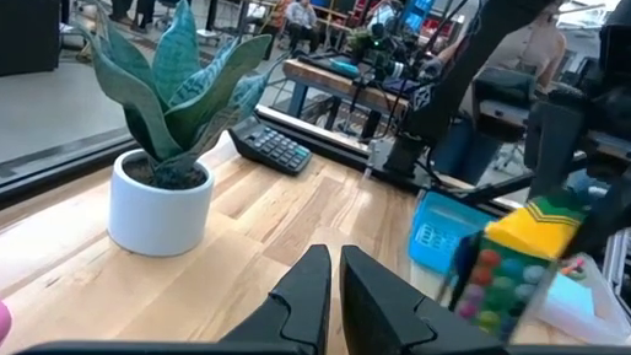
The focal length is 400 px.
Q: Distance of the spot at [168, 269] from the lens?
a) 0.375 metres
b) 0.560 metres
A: a
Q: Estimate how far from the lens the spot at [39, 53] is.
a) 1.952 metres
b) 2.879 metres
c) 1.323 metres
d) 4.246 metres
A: b
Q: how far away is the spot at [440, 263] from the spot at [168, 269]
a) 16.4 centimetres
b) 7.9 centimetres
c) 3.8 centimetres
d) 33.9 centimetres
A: d
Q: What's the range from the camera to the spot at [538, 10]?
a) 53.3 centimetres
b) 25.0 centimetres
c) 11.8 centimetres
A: a
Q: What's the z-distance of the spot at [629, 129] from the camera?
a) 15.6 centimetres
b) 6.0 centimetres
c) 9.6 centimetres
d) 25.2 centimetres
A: d
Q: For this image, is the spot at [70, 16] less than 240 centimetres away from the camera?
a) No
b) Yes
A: a
